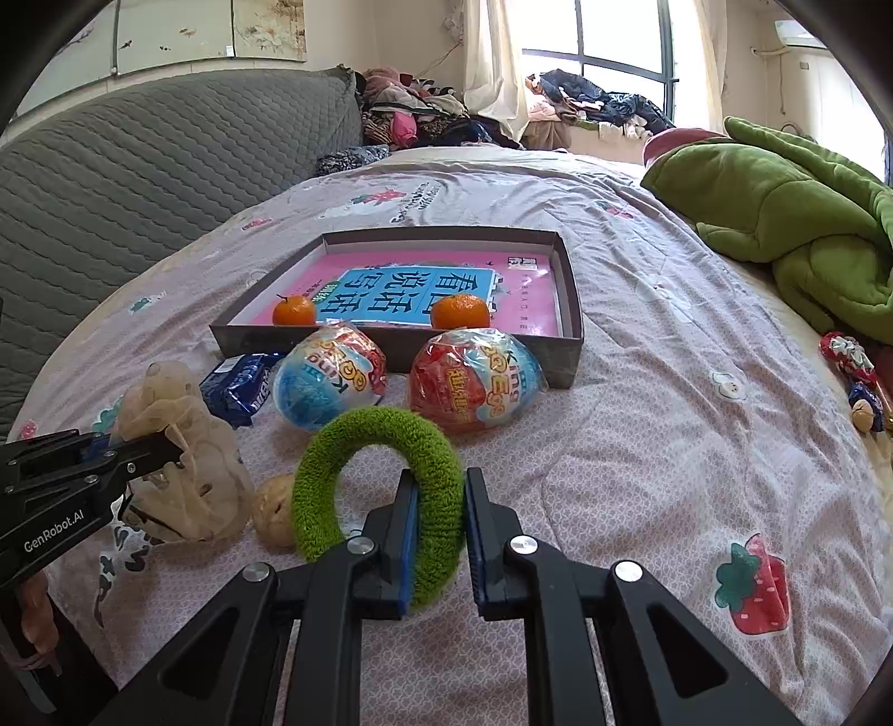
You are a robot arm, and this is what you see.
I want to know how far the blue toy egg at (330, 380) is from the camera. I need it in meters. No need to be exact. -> 0.16 meters.
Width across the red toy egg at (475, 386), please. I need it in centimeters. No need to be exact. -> 7 centimeters.
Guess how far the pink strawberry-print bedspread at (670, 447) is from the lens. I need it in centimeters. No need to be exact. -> 17 centimeters.
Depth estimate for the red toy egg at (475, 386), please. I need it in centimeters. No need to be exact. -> 16 centimeters.
